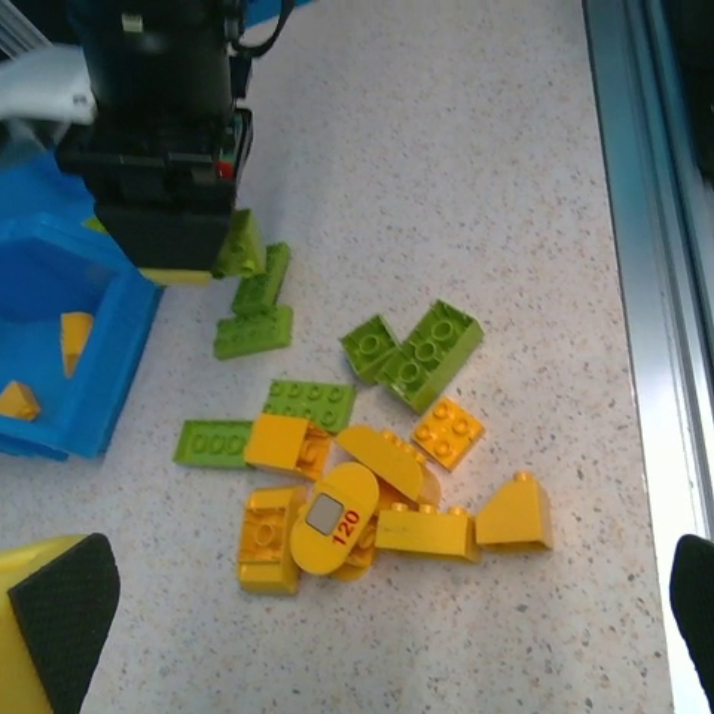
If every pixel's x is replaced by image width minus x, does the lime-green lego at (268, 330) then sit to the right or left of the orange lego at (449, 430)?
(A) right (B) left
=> (A)
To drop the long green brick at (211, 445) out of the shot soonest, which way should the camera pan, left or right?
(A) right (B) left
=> (A)
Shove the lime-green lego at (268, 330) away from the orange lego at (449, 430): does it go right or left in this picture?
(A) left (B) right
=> (A)
